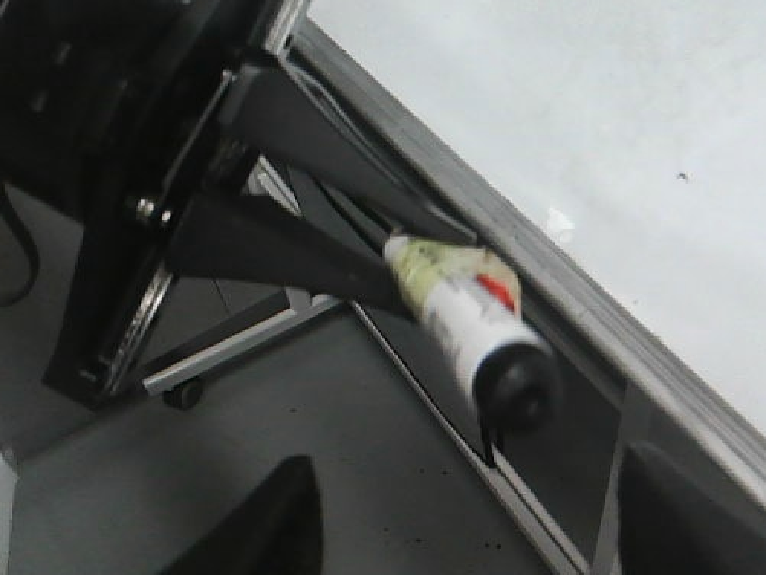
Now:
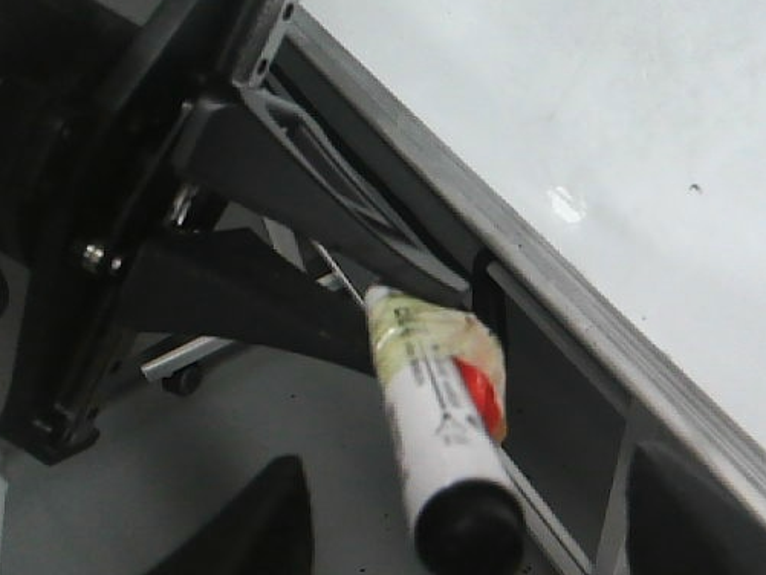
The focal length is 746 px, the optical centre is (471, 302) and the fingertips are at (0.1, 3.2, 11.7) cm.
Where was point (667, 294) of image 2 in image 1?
[657, 279]
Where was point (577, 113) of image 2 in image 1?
[570, 109]
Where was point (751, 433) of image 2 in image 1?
[737, 408]
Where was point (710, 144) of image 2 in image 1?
[696, 135]
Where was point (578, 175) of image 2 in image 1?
[571, 168]
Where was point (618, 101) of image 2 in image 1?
[609, 96]
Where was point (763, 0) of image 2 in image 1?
out of view
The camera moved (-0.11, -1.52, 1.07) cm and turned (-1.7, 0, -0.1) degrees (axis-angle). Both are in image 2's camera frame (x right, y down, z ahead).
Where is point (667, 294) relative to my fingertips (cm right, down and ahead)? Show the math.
In image 1: (657, 279)
Lens distortion: small
Without the rotation = (657, 279) rotated by (1.7, 0, 0.1) degrees = (657, 257)
Shift in y = 257 − 294 = -37 px
Pixels from centre = 257 − 302 = -45 px
Depth = (focal length × move down − pixels from centre × move ahead) / shift = (746 × (-1.52) − (-45) × 1.07) / (-37) = (-1133.92 − (-48.15)) / (-37) = -1085.77 / (-37) = 29.3 cm
Right of the camera = (x − centre x) × depth / focal length = (667 − 471) × 29.3 / 746 = 7.7 cm
Down from the camera = (y − centre y) × depth / focal length = (294 − 302) × 29.3 / 746 = -0.3 cm
Offset = (right, down, depth) − fingertips = (7.7, -0.3, 29.3) − (0.1, 3.2, 11.7) = (7.6, -3.5, 17.6) cm
Between the fingers? no
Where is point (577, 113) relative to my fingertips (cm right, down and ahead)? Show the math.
In image 1: (570, 109)
Lens distortion: small
Without the rotation = (570, 109) rotated by (1.7, 0, 0.1) degrees = (571, 85)
Shift in y = 85 − 113 = -28 px
Pixels from centre = 85 − 302 = -217 px
Depth = (focal length × move down − pixels from centre × move ahead) / shift = (746 × (-1.52) − (-217) × 1.07) / (-28) = (-1133.92 − (-232.19)) / (-28) = -901.73 / (-28) = 32.2 cm
Right of the camera = (x − centre x) × depth / focal length = (577 − 471) × 32.2 / 746 = 4.6 cm
Down from the camera = (y − centre y) × depth / focal length = (113 − 302) × 32.2 / 746 = -8.2 cm
Offset = (right, down, depth) − fingertips = (4.6, -8.2, 32.2) − (0.1, 3.2, 11.7) = (4.5, -11.4, 20.5) cm
Between the fingers? no
